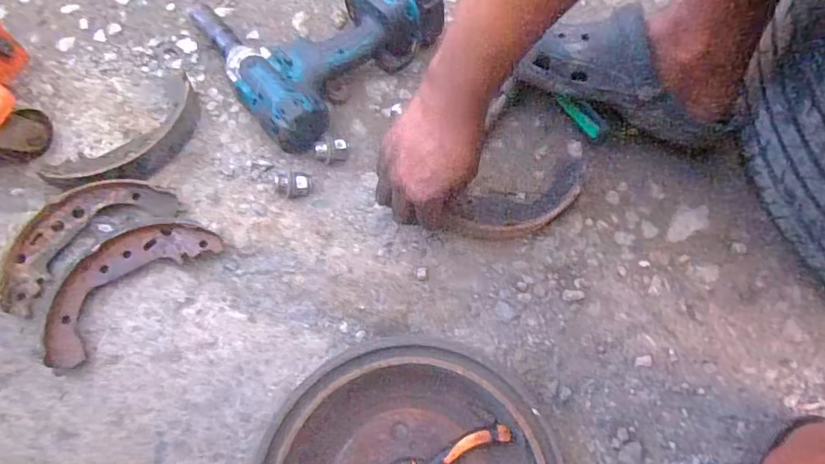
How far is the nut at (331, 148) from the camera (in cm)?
55.5
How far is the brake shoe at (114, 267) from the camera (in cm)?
49.0
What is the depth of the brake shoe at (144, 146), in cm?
54.4
